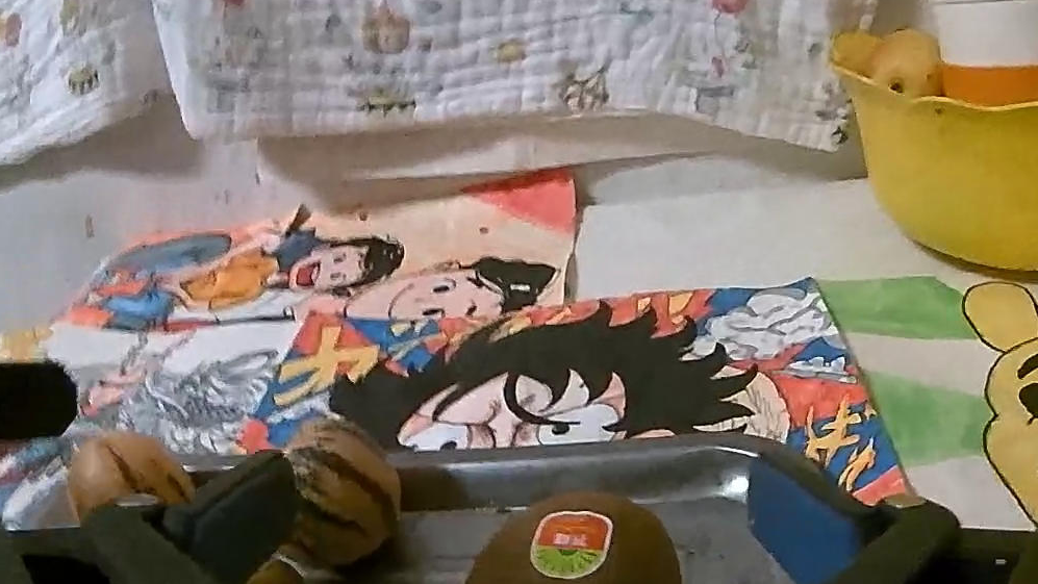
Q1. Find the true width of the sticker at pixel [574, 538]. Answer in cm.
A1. 1.8 cm

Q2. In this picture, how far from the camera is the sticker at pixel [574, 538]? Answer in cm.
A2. 17.4 cm

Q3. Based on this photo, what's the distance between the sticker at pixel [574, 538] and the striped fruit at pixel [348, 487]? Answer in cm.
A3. 8.8 cm

